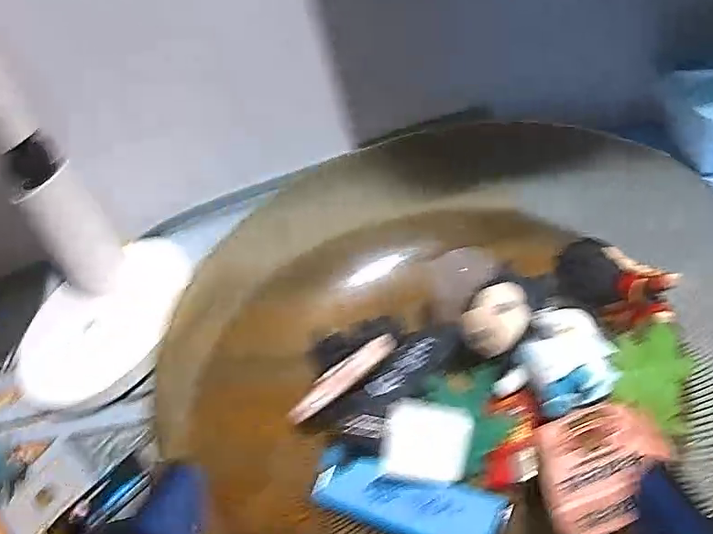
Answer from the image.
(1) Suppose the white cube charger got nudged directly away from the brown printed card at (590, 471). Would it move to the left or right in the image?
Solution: Left
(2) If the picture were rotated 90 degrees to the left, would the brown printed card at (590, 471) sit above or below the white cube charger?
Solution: Above
